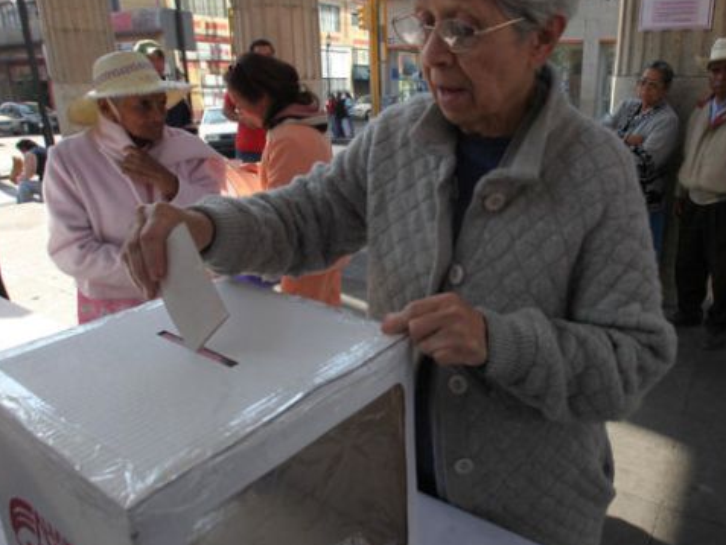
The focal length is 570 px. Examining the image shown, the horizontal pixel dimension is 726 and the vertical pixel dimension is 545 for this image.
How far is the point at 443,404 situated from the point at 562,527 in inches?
12.9

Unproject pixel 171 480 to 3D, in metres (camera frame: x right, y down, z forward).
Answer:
(-0.16, 0.18, 0.49)

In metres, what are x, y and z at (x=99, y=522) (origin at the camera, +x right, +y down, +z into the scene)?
(-0.23, 0.22, 0.51)

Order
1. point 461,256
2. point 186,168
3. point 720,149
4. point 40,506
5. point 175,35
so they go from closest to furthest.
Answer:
point 40,506 < point 461,256 < point 186,168 < point 720,149 < point 175,35

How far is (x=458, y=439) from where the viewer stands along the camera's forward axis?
3.15 ft

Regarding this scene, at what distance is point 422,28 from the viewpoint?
3.16ft

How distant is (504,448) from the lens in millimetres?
954

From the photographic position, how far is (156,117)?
2052 millimetres

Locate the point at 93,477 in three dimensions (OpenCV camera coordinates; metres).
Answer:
(-0.23, 0.18, 0.51)

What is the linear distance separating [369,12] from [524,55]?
8264 millimetres

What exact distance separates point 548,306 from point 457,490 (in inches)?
14.5

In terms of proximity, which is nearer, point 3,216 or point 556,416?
point 556,416

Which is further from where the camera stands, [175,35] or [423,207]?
[175,35]

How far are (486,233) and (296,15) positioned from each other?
5512mm

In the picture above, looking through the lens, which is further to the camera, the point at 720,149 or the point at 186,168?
the point at 720,149

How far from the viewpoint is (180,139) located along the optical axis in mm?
2162

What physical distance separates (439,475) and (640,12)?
135 inches

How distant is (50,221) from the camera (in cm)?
195

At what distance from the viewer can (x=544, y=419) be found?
0.95 metres

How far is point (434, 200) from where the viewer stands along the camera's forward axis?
3.26ft

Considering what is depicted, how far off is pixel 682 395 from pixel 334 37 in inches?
1187

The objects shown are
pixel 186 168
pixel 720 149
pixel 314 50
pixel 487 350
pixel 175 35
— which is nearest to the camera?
pixel 487 350

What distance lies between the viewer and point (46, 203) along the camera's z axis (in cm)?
198
